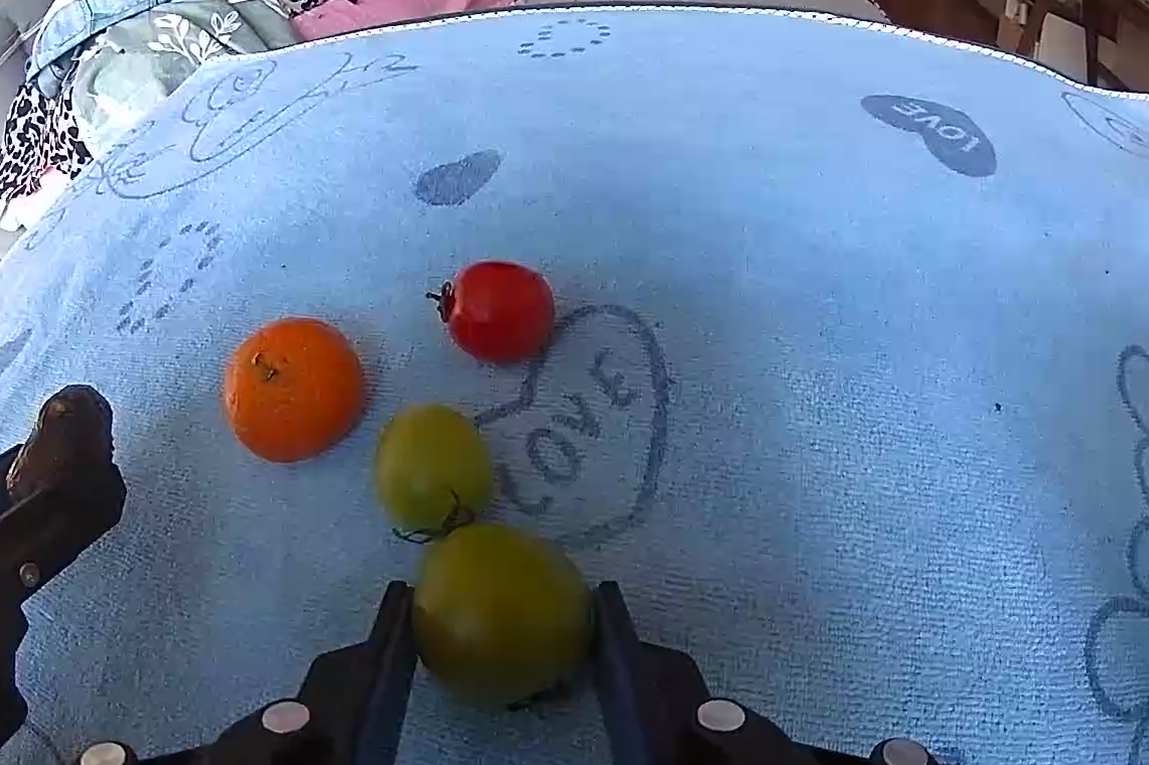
Determine whether the smaller green fruit at pixel (433, 466) is down or up from the large green fruit at pixel (501, 612) in the image.
Up

Toward the red tomato at pixel (499, 310) in the image: is the smaller green fruit at pixel (433, 466) moved up or down?
Up

Would the red tomato at pixel (499, 310) turn out too wide for fingers spreading to 0.043 meters? Answer yes or no.
No

Would you say the red tomato at pixel (499, 310) is farther from the viewer than the large green fruit at pixel (501, 612), or closer to the viewer?
Farther

